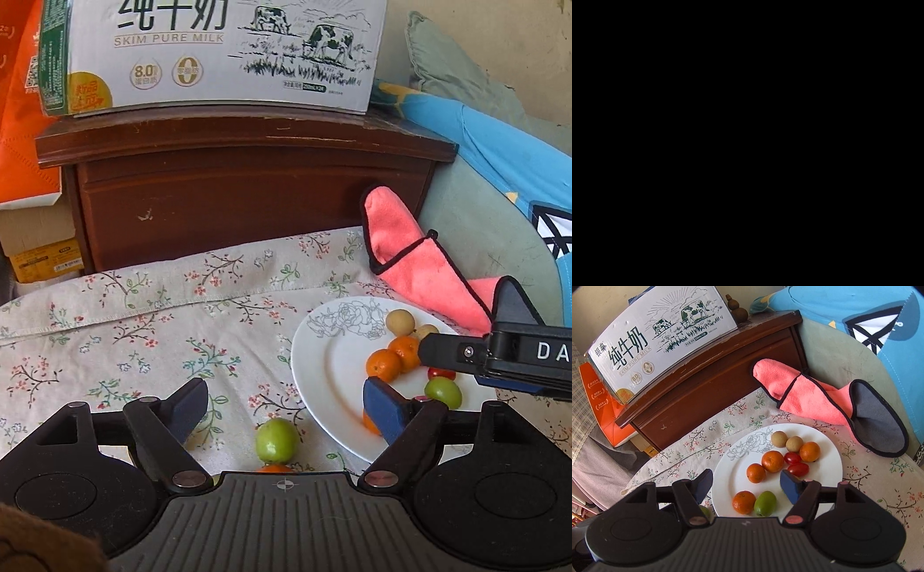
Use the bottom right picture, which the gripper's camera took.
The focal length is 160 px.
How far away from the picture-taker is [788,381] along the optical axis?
0.314 meters

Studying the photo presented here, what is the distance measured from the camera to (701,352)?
0.280m

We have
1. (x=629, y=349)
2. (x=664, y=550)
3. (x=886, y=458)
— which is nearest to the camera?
(x=664, y=550)

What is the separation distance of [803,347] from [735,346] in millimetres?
174

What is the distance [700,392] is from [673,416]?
3.36 inches

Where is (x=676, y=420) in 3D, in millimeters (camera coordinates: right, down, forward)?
(-165, -32, 362)

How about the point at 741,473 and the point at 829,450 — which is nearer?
the point at 829,450

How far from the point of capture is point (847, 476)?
7.42 inches

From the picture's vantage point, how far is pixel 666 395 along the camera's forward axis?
0.318 m

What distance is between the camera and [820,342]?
0.877 feet

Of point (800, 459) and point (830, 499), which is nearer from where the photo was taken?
point (830, 499)

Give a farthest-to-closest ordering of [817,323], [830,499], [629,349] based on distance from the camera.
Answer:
[629,349] > [817,323] > [830,499]

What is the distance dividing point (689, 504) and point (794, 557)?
5.1 centimetres

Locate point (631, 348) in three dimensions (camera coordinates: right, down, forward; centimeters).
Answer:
(-26.5, -19.8, 27.0)

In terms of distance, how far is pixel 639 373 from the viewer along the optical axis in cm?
31.0

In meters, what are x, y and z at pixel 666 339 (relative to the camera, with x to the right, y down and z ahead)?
(-0.177, -0.210, 0.287)

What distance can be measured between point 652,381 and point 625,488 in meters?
0.325

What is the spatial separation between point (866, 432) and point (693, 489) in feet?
0.836

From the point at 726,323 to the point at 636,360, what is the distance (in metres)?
0.224

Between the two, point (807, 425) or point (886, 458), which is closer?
point (886, 458)

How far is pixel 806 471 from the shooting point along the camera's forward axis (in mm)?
210

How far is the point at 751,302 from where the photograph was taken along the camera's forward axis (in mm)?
516

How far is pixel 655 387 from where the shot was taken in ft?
0.940
